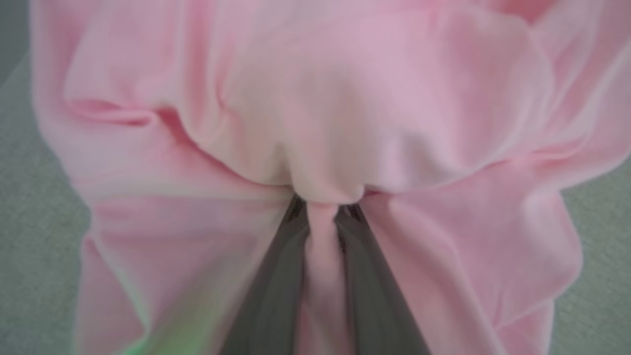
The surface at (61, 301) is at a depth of 9.1 cm.
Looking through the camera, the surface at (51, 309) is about 9.1 cm away.
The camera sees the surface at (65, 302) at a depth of 9.0 cm.
